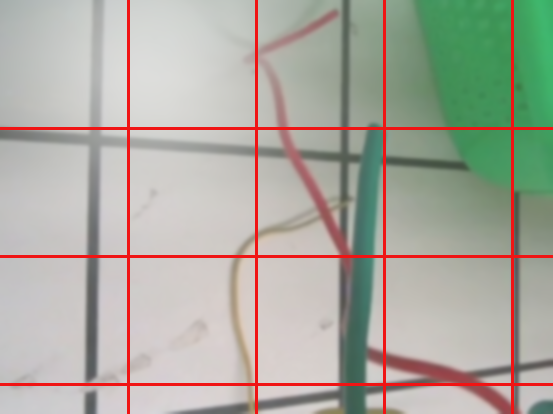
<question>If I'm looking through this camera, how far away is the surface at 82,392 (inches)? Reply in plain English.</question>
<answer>I'd estimate 8.7 inches.</answer>
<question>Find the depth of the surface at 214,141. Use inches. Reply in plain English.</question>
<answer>The surface at 214,141 sits about 9.5 inches away.</answer>
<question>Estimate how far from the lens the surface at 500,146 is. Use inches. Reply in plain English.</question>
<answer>It's about 9.5 inches away.</answer>
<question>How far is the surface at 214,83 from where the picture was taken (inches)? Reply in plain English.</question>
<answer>That's 9.5 inches.</answer>
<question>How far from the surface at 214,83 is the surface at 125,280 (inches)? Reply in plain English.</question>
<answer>Around 3.2 inches, point to point.</answer>
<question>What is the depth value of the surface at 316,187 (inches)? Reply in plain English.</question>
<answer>Around 10.1 inches.</answer>
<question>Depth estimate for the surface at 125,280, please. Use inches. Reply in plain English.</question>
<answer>Maybe 8.9 inches.</answer>
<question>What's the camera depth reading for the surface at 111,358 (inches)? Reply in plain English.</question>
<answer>That's 8.8 inches.</answer>
